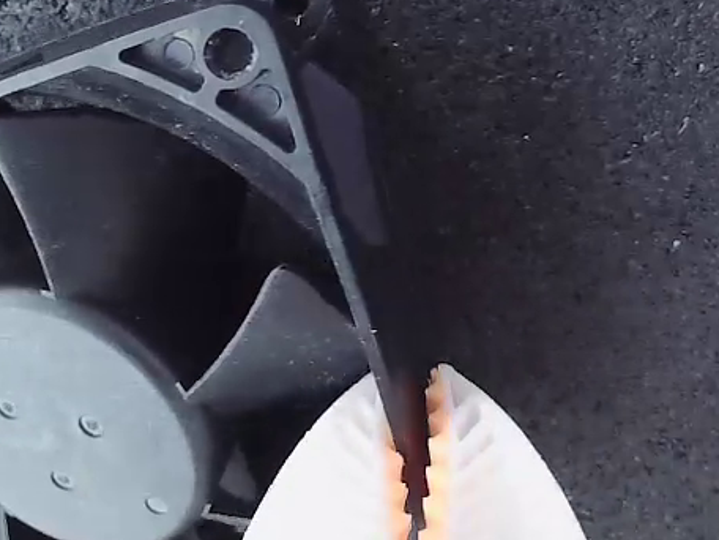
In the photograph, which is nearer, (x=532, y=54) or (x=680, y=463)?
(x=532, y=54)

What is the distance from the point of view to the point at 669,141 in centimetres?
10.5

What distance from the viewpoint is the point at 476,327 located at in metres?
0.122

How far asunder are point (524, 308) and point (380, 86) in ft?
0.121

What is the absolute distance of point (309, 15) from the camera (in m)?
0.102

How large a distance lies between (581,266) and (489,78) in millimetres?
29

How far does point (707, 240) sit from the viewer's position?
111mm

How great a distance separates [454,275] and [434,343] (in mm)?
11

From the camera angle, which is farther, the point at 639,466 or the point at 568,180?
the point at 639,466

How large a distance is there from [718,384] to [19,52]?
0.113 meters

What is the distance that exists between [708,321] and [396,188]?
4.9 centimetres

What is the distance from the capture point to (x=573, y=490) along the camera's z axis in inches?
5.28

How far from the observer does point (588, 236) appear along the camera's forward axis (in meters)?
0.113

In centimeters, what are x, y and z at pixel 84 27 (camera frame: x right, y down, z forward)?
(-3.7, -3.2, 10.7)

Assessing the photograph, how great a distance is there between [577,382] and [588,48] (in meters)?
0.050

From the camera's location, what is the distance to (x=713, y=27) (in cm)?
9.7

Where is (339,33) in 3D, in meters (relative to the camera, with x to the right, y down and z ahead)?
(-0.003, -0.029, 0.104)

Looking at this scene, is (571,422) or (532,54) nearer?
(532,54)

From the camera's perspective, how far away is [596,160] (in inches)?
4.25

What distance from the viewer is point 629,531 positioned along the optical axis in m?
0.138

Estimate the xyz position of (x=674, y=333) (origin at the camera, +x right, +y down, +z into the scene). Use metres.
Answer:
(0.045, 0.009, 0.119)
